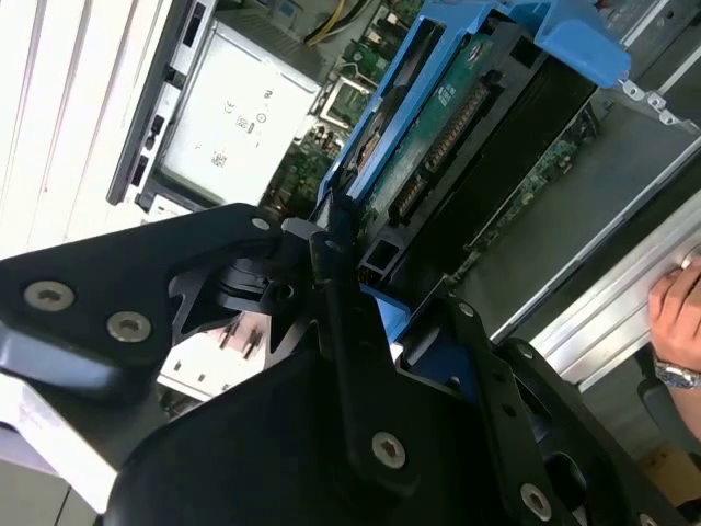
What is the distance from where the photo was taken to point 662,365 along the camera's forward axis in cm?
58.7

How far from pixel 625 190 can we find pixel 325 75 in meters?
0.247

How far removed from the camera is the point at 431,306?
0.441 feet

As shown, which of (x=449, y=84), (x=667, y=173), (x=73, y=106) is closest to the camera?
(x=449, y=84)

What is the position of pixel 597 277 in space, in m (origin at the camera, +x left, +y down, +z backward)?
(-0.195, 0.014, -0.338)

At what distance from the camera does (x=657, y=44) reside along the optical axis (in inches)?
15.89

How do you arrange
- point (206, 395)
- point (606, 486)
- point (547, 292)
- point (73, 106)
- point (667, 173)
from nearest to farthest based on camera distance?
point (606, 486) < point (667, 173) < point (547, 292) < point (73, 106) < point (206, 395)

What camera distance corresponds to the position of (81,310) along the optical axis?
69mm

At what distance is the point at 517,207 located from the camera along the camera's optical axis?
18.89 inches

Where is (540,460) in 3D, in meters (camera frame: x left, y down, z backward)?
(-0.036, 0.037, -0.080)

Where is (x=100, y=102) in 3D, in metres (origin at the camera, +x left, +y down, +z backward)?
(0.266, -0.168, -0.459)

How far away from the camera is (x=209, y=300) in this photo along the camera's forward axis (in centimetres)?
10.8

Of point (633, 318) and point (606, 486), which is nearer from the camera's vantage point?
point (606, 486)

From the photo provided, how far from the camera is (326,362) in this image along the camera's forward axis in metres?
0.082

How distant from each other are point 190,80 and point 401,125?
0.702ft

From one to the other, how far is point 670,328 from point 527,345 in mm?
536

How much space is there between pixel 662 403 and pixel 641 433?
5.678 feet

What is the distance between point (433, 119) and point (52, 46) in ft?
1.581

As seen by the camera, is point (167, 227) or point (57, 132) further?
point (57, 132)

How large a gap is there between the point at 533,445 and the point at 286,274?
0.225 feet

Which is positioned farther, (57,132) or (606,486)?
(57,132)

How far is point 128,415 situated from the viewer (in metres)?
0.068

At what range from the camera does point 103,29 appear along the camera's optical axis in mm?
423
